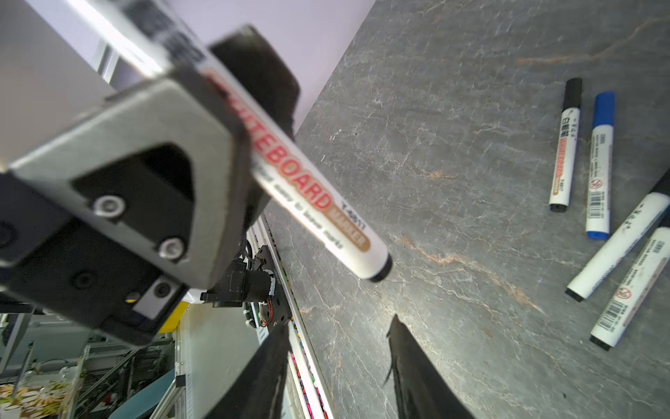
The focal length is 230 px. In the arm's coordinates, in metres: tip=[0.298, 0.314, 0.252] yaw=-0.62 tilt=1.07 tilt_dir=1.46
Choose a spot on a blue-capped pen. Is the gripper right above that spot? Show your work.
Blue-capped pen: at (601, 162)
Where the gripper would land: (481, 317)
Error right in the picture ≈ 0.133 m
Error up in the picture ≈ 0.124 m
Picture right, in the arm's axes = (cos(yaw), sin(yaw)) = (cos(-0.62), sin(-0.62)) = (0.814, -0.581)
Picture up, in the arm's axes = (-sin(yaw), cos(yaw)) = (0.581, 0.814)
Move = error right × picture right + error up × picture up = 0.133 × (0.814, -0.581) + 0.124 × (0.581, 0.814) = (0.180, 0.024) m
New position = tip + move = (0.298, 0.314) + (0.180, 0.024) = (0.478, 0.338) m
Length of the move = √(0.180² + 0.024²) = 0.182 m
Lined up (within 0.02 m)? 0.182 ≥ 0.02, so no
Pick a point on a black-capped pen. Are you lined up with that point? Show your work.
Black-capped pen: at (567, 145)
Where the gripper would land: (481, 317)
Error right in the picture ≈ 0.116 m
Error up in the picture ≈ 0.151 m
Picture right, in the arm's axes = (cos(yaw), sin(yaw)) = (cos(-0.62), sin(-0.62)) = (0.814, -0.581)
Picture up, in the arm's axes = (-sin(yaw), cos(yaw)) = (0.581, 0.814)
Move = error right × picture right + error up × picture up = 0.116 × (0.814, -0.581) + 0.151 × (0.581, 0.814) = (0.182, 0.056) m
New position = tip + move = (0.298, 0.314) + (0.182, 0.056) = (0.480, 0.370) m
Length of the move = √(0.182² + 0.056²) = 0.190 m
Lined up (within 0.02 m)? 0.190 ≥ 0.02, so no
